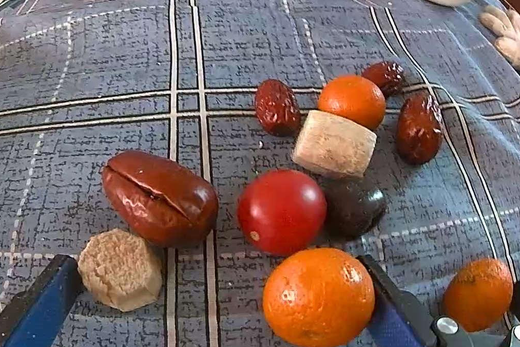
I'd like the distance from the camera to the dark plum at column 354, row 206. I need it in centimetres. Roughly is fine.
Approximately 11 centimetres.
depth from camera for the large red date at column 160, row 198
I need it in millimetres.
Estimated at 101 millimetres.
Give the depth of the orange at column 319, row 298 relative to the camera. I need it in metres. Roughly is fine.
0.07 metres, roughly.
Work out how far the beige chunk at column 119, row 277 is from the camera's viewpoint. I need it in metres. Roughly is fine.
I'd estimate 0.10 metres.
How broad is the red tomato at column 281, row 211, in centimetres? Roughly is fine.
That'd be about 3 centimetres.
